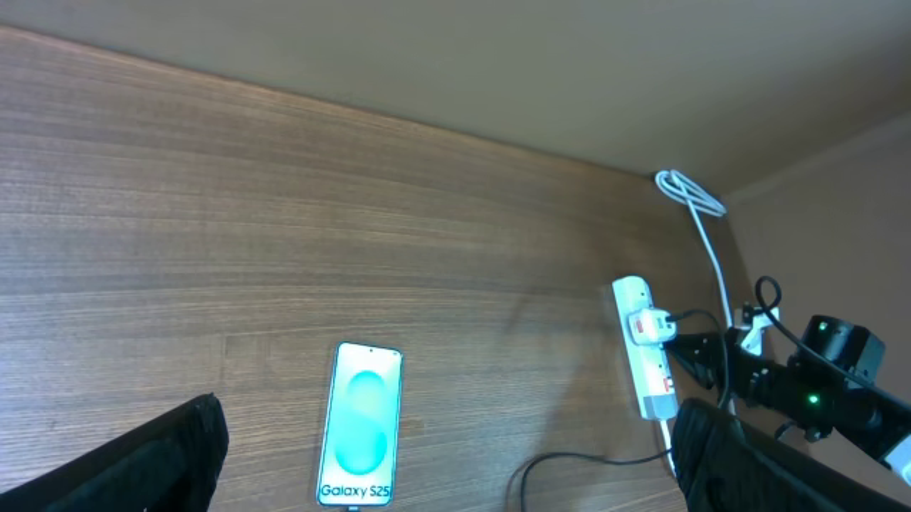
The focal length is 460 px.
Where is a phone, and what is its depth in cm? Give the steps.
Pixel: (356, 482)
Endpoints: (326, 422), (397, 431)
Span in pixels = sqrt((397 - 326)^2 + (431 - 422)^2) = 72 px
Physical span: about 6.9 cm
Distance = focal length * physical span / span in pixels = 460 * 6.9 / 72 = 44.1 cm
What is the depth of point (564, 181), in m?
0.72
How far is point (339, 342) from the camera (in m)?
0.46
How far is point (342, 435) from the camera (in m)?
0.42
